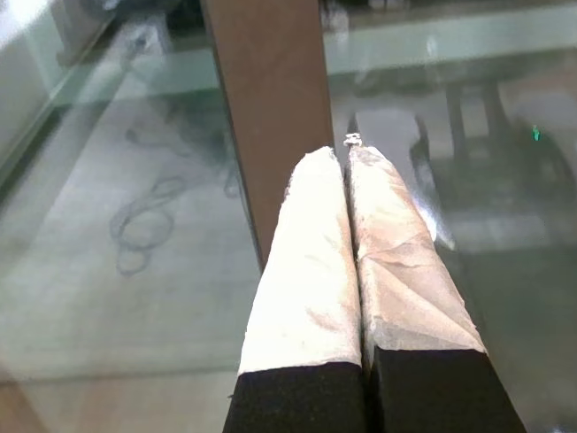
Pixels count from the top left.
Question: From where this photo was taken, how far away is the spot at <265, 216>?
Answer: about 470 mm

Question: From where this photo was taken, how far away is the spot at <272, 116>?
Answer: about 398 mm

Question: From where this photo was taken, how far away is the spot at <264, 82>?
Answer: about 380 mm

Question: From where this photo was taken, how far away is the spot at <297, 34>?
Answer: about 356 mm

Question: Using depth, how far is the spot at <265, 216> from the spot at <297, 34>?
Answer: about 163 mm

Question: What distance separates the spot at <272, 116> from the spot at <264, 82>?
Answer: about 27 mm

